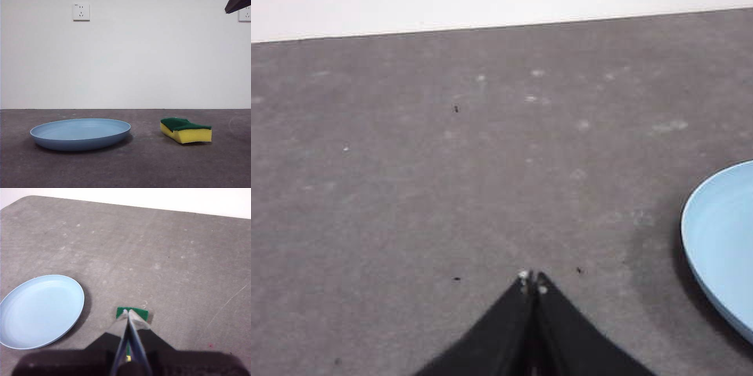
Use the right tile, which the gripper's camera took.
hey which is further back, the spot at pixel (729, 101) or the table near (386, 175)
spot at pixel (729, 101)
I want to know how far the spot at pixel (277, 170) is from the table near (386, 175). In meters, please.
0.090
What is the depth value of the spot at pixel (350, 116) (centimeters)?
50.4
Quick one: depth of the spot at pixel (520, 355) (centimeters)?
10.3
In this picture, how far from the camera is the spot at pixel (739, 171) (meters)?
0.344
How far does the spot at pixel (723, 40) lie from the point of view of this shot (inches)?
25.2
